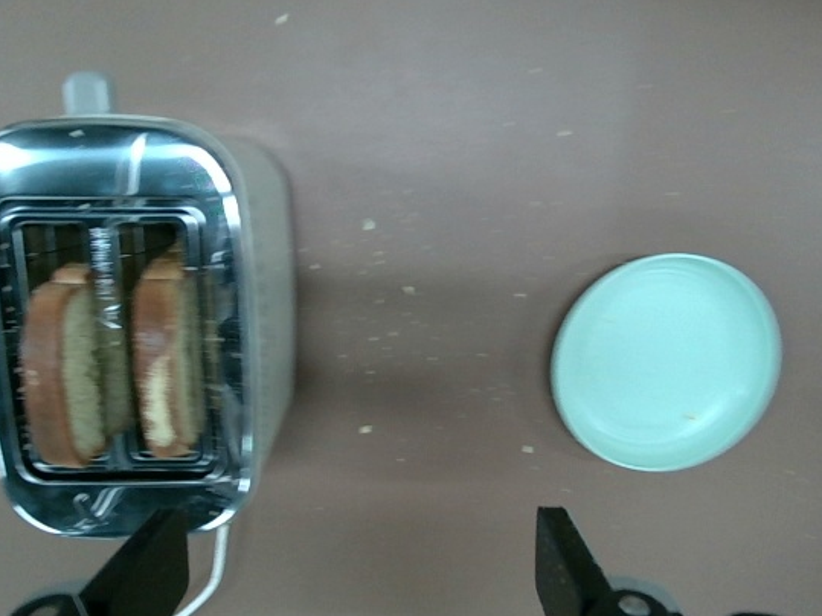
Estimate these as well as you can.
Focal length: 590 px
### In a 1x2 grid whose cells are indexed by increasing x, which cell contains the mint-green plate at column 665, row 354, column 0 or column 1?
Column 1.

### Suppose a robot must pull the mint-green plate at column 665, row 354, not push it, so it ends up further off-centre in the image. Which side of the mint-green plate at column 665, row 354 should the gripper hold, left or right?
Right.

